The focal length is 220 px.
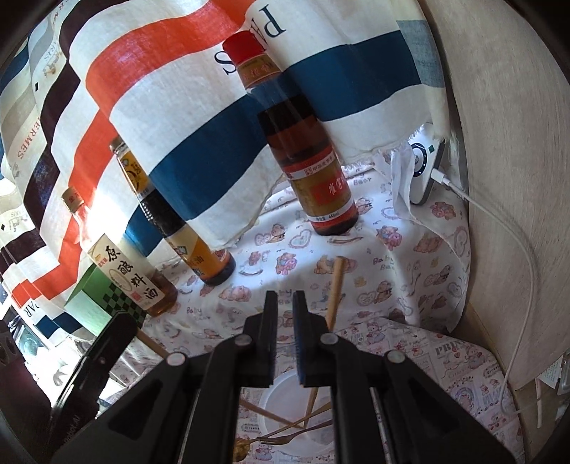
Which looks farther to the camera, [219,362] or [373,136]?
[373,136]

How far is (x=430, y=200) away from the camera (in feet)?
0.70

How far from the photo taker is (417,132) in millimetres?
194

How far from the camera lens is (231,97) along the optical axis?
0.19 m

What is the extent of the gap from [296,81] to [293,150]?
0.233 ft

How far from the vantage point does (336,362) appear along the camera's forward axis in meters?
0.07

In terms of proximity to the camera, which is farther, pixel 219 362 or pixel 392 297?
pixel 392 297

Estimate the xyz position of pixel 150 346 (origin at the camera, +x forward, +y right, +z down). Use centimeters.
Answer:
(11.2, -8.7, 6.9)

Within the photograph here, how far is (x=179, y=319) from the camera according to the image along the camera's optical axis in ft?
0.95

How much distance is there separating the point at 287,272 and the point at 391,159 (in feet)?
0.57

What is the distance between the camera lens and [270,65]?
0.16 metres

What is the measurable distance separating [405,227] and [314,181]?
11.2cm

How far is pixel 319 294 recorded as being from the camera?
25.9 cm

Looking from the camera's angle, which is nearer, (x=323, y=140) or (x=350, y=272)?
(x=323, y=140)

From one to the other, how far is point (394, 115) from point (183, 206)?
8.80 inches

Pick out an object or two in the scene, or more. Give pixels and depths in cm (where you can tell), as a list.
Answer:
- leaning chopstick (335, 293)
- wooden panel (517, 178)
- white cup (281, 400): 19.0 cm
- gold fork (281, 438)
- white charger (424, 171): 19.6 cm

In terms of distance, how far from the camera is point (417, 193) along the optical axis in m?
0.21

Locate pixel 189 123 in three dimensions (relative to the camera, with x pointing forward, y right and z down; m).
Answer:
(0.159, -0.083, -0.103)
